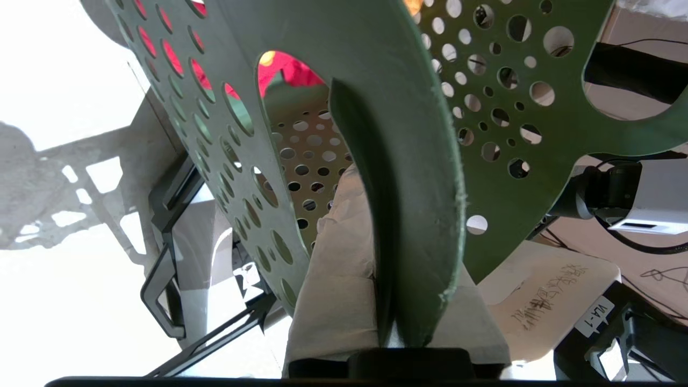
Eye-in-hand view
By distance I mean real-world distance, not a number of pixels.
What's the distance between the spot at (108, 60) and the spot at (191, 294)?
41.0 cm.
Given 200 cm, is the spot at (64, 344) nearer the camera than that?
Yes.
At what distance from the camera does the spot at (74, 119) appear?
57.1 cm.
